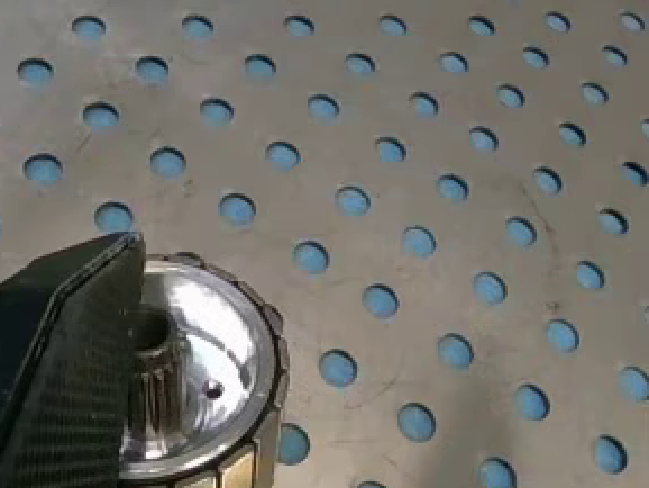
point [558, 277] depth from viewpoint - 6.7 inches
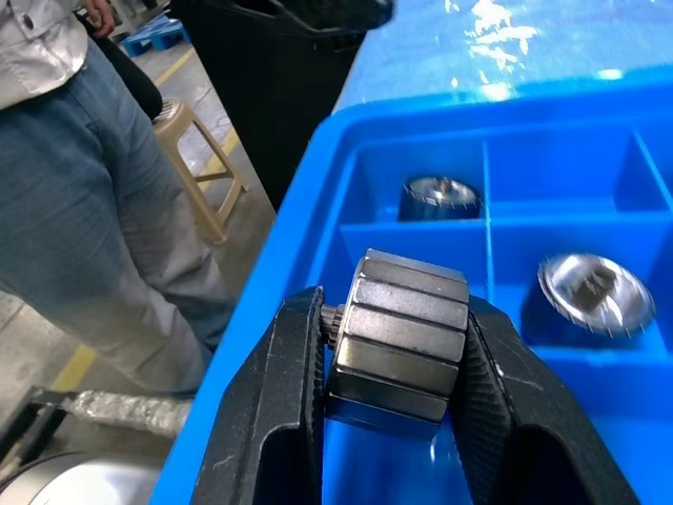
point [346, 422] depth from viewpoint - 3.3 inches
